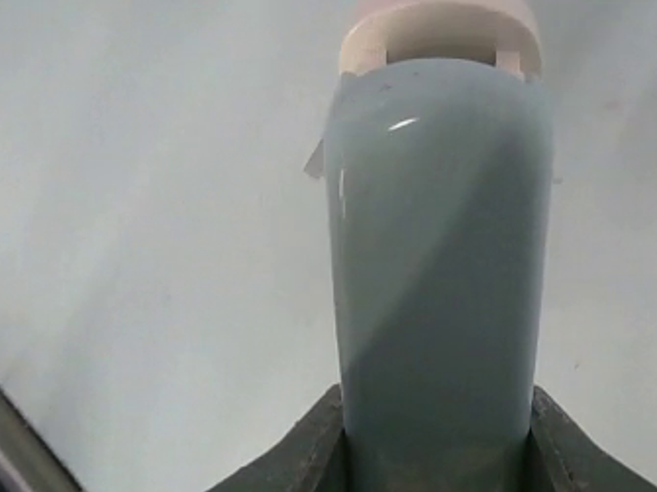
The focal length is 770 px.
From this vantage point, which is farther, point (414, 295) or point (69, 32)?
point (69, 32)

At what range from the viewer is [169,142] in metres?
0.314

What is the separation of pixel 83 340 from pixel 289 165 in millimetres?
124

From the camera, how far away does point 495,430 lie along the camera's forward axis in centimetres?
11.1

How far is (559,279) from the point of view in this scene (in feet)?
0.738

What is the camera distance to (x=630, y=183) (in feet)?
0.706

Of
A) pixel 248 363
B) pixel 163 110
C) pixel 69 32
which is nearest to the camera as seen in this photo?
pixel 248 363

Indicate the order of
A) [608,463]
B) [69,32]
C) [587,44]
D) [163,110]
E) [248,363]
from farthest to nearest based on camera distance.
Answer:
[69,32] → [163,110] → [248,363] → [587,44] → [608,463]

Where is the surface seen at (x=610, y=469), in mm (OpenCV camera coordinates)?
(36, 28, 93)

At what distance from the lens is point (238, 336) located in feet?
0.955

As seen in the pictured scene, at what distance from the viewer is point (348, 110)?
0.324 ft

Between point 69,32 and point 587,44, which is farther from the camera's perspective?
point 69,32

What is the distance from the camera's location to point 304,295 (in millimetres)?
275

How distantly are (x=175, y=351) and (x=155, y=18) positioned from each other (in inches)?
5.12

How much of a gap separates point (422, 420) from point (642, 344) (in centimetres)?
12.4

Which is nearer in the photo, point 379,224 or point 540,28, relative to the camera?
point 379,224

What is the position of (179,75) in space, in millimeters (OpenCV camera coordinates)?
(-56, -65, 313)

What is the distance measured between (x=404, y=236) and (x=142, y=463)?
0.247m

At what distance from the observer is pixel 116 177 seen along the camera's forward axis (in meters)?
0.330

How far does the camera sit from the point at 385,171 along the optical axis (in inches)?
3.83

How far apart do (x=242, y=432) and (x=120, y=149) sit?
0.410 feet

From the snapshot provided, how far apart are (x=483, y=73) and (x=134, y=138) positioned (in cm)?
24.9

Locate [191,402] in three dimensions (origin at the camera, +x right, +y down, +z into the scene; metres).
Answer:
(-0.052, 0.060, 0.302)
